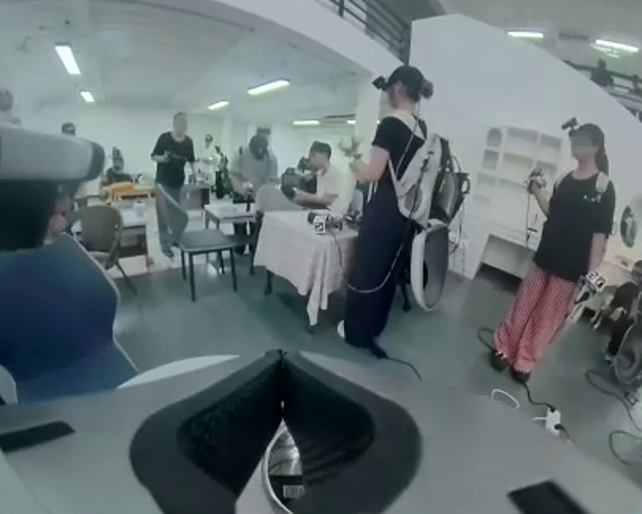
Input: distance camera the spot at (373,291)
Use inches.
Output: The depth is 58.8 inches.
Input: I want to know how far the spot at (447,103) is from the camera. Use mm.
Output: Roughly 3286 millimeters.
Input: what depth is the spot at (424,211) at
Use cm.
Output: About 125.0 centimeters from the camera.
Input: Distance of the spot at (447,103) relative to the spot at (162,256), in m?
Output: Close to 4.654 meters.
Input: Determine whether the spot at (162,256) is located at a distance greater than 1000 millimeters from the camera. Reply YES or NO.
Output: YES
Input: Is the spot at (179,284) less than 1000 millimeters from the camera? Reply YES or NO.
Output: NO
